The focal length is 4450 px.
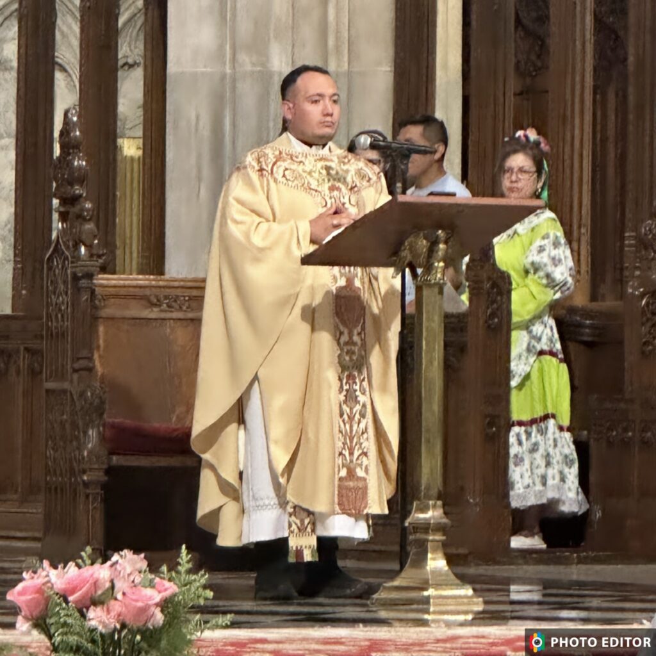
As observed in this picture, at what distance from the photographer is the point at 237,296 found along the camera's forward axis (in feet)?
51.8

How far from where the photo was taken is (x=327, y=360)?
15.7 metres

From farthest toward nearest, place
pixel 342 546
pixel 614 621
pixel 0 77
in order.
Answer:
pixel 0 77, pixel 342 546, pixel 614 621

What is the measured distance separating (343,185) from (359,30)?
21.5 feet

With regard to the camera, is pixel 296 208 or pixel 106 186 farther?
pixel 106 186

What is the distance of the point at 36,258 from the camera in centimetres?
2367

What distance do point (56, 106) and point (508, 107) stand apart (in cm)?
1124

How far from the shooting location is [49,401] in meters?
19.6

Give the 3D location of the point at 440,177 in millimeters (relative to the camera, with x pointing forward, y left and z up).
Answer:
(20203, -510, 682)

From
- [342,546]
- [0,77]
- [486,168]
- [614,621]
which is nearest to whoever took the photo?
[614,621]

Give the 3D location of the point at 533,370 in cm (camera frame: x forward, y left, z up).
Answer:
(2062, -95, -20)

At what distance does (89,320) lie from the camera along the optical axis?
19.3 metres

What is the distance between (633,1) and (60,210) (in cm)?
328

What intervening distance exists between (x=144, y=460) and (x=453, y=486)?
1.64 metres

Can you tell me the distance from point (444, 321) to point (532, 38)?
193 inches

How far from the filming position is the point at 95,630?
883cm

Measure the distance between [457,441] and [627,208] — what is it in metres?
1.68

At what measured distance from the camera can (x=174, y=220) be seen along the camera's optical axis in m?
22.4

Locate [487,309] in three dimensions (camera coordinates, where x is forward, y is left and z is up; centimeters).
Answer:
(1981, -71, 8)

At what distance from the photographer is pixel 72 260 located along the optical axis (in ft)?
63.1

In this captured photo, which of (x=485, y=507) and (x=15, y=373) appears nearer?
(x=485, y=507)

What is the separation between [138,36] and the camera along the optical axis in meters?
32.4

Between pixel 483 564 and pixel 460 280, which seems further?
pixel 483 564
